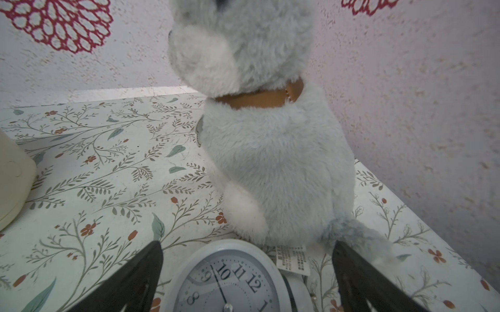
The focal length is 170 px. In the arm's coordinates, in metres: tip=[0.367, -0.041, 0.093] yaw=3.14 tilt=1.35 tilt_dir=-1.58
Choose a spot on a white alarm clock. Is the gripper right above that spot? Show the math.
White alarm clock: pixel (230, 278)
Spot straight below the gripper: (247, 283)
Offset right in the picture: about -0.013 m
Offset up in the picture: about 0.002 m
Picture right, in the arm's axes = (cos(yaw), sin(yaw)) = (cos(3.14), sin(3.14)) = (-1.000, 0.002)
Picture up, in the arm's axes = (-sin(yaw), cos(yaw)) = (-0.002, -1.000)
Move = offset right * picture right + offset up * picture up = -0.013 * (-1.000, 0.002) + 0.002 * (-0.002, -1.000) = (0.013, -0.002) m
Goal = tip + move = (0.367, -0.041) + (0.013, -0.002) = (0.380, -0.043) m
Distance to move = sqrt(0.013^2 + (-0.002)^2) = 0.013 m
Lined up (within 0.02 m)? 0.013 < 0.02, so yes
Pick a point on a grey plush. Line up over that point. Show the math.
Grey plush: pixel (270, 162)
Spot straight below the gripper: (247, 283)
Offset right in the picture: about 0.015 m
Offset up in the picture: about 0.054 m
Picture right, in the arm's axes = (cos(yaw), sin(yaw)) = (cos(3.14), sin(3.14)) = (-1.000, 0.002)
Picture up, in the arm's axes = (-sin(yaw), cos(yaw)) = (-0.002, -1.000)
Move = offset right * picture right + offset up * picture up = 0.015 * (-1.000, 0.002) + 0.054 * (-0.002, -1.000) = (-0.015, -0.054) m
Goal = tip + move = (0.367, -0.041) + (-0.015, -0.054) = (0.352, -0.095) m
Distance to move = sqrt((-0.015)^2 + (-0.054)^2) = 0.056 m
Lined up before moving (within 0.02 m)? 0.056 >= 0.02, so no
